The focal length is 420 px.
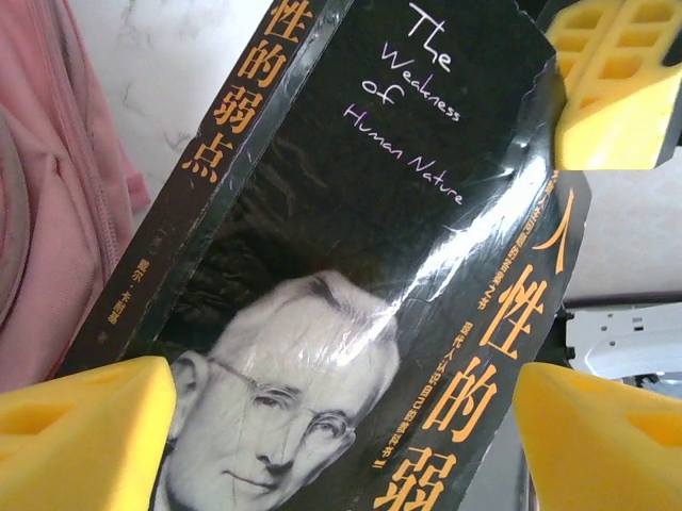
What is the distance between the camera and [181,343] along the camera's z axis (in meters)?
0.10

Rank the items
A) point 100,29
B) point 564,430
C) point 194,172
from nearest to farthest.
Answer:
point 564,430 < point 194,172 < point 100,29

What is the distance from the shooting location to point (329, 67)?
0.299ft

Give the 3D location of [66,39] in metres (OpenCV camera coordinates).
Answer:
(-0.093, -0.073, 0.140)

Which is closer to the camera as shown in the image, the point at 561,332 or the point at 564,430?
the point at 564,430

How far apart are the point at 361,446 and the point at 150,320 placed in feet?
0.24

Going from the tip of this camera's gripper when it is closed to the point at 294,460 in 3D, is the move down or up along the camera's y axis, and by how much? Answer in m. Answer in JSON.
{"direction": "down", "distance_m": 0.027}

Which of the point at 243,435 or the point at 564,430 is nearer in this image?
the point at 564,430

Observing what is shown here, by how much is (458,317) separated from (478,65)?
6.9 centimetres

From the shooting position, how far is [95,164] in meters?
0.14

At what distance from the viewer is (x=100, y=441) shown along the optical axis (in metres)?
0.07

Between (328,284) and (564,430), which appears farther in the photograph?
(328,284)

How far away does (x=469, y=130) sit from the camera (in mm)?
107

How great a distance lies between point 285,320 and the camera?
0.10 m

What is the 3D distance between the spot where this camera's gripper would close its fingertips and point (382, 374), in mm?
23

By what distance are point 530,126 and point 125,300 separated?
0.12 metres

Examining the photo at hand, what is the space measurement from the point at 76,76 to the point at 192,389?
0.12 meters

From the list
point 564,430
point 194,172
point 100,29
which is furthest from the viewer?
point 100,29

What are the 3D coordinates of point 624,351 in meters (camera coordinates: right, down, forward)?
(0.269, 0.091, 0.386)

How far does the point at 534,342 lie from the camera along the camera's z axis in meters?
0.14

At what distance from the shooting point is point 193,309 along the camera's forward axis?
0.09m

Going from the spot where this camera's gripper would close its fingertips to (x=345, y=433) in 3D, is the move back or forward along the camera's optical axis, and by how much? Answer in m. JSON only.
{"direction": "forward", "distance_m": 0.024}

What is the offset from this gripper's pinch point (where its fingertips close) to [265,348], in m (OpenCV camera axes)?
(-0.019, -0.007, 0.005)

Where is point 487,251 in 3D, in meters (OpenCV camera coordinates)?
(0.043, -0.001, 0.119)

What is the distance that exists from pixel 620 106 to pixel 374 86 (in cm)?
7.7

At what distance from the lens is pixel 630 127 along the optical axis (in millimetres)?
122

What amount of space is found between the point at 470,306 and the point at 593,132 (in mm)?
64
